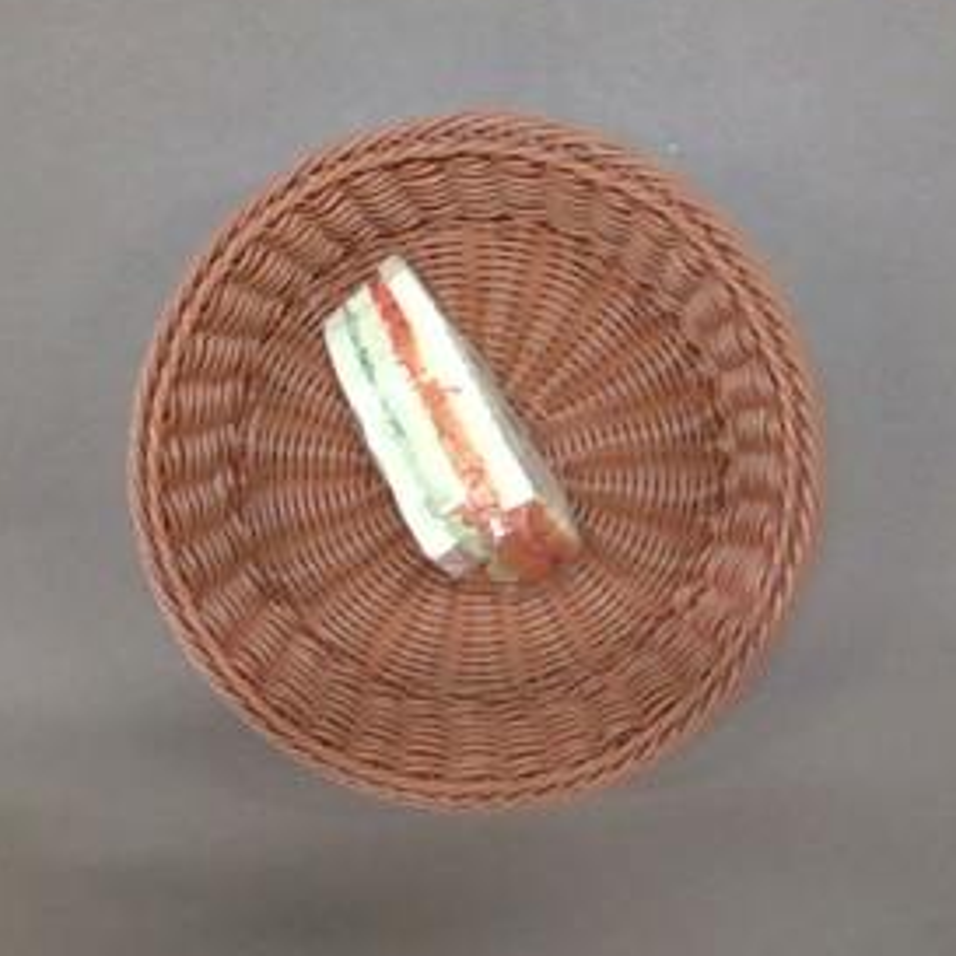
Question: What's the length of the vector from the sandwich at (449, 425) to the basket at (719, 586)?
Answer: distance from the sandwich to the basket is roughly 15.5 cm

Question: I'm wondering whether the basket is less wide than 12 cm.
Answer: no

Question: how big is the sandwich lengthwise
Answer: The span of the sandwich along its longest direction is 14.0 cm.

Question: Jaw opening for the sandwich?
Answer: For the sandwich, the width is 5.4 cm.

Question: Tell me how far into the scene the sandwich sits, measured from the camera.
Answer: The sandwich is at a depth of 51.8 cm.

